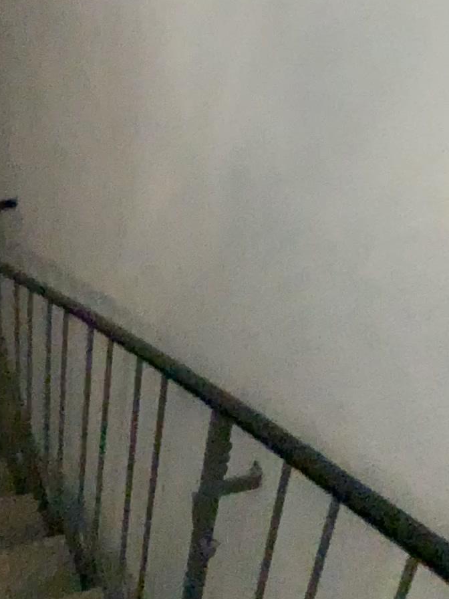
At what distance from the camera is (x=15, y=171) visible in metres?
4.06

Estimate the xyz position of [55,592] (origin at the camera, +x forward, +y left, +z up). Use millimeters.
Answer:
(2940, 464, -804)

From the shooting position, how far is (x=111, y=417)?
3082 mm

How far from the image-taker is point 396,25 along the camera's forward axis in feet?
4.46

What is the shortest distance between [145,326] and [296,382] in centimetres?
88

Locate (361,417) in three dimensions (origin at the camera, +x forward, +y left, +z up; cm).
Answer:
(161, -20, -17)

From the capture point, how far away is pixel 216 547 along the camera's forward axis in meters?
2.31

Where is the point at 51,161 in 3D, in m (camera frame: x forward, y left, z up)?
(3.40, 0.56, 0.44)

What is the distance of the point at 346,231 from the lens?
62.0 inches

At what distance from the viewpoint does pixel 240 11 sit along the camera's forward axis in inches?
71.4

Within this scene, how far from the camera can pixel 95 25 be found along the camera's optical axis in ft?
8.81

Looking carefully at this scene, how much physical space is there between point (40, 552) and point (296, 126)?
1.97 meters

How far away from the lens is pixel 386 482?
158 cm

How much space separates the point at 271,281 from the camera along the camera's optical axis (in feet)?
6.14
